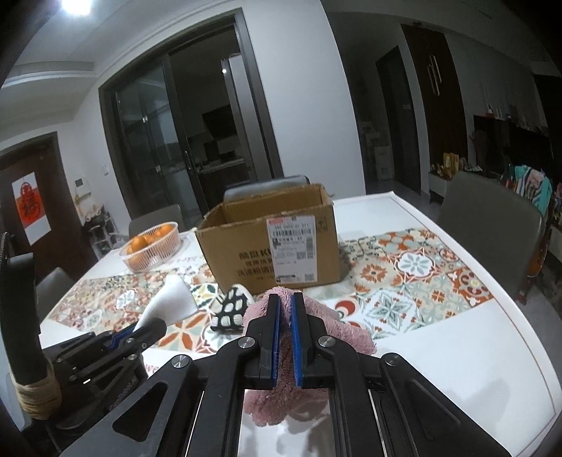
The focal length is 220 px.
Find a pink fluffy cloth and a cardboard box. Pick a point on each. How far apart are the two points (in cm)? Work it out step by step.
Pink fluffy cloth: at (268, 406), depth ≈ 11.8 cm
Cardboard box: at (264, 242), depth ≈ 34.3 cm
Gap across the image ≈ 11.6 cm
Depth gap = 34.3 - 11.8 = 22.5 cm
Total distance = √(gap across the image² + depth gap²) = √(11.6² + 22.5²) = 25.3 cm
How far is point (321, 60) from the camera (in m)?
1.09
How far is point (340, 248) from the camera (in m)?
0.48
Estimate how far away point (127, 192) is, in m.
1.67
